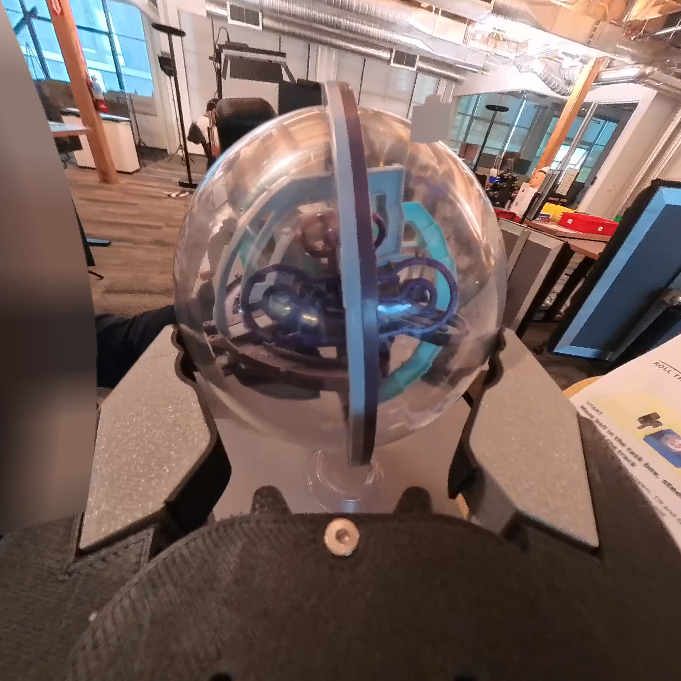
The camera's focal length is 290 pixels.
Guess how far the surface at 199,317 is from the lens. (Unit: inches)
Looks like 4.1 in.
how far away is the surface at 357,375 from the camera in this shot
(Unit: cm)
It's about 8.1 cm away.
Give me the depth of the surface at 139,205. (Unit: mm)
3704 mm.
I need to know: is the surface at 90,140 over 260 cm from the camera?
yes
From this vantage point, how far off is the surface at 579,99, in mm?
Maybe 4784 mm.
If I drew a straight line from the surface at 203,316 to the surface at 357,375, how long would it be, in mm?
My estimate is 61 mm.
